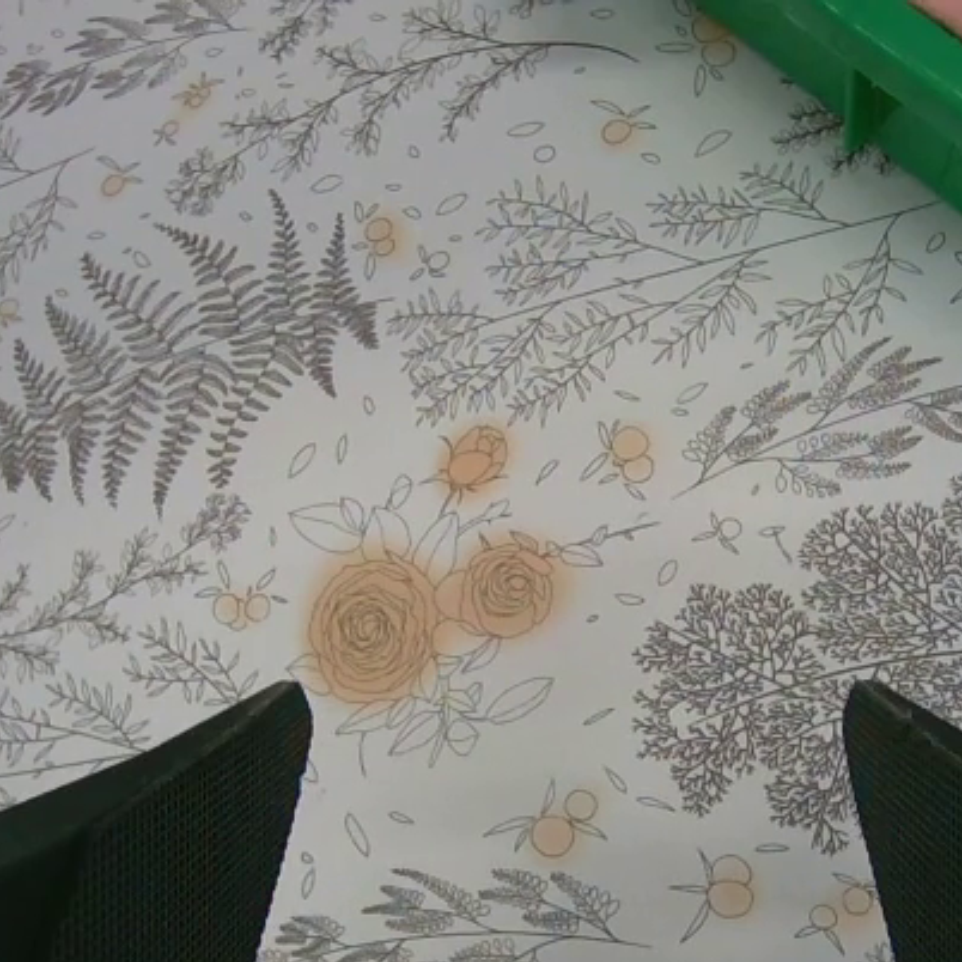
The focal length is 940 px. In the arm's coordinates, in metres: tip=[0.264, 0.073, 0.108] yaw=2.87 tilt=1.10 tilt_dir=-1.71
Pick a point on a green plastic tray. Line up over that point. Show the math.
Green plastic tray: at (855, 53)
Spot straight below the gripper: (673, 737)
Error right in the picture ≈ 0.052 m
Error up in the picture ≈ 0.142 m
Picture right, in the arm's axes = (cos(yaw), sin(yaw)) = (cos(2.87), sin(2.87)) = (-0.963, 0.268)
Picture up, in the arm's axes = (-sin(yaw), cos(yaw)) = (-0.268, -0.963)
Move = error right × picture right + error up × picture up = 0.052 × (-0.963, 0.268) + 0.142 × (-0.268, -0.963) = (-0.088, -0.123) m
New position = tip + move = (0.264, 0.073) + (-0.088, -0.123) = (0.176, -0.050) m
Length of the move = √((-0.088)² + (-0.123)²) = 0.151 m
Lined up before the move (within 0.02 m)? 0.151 ≥ 0.02, so no
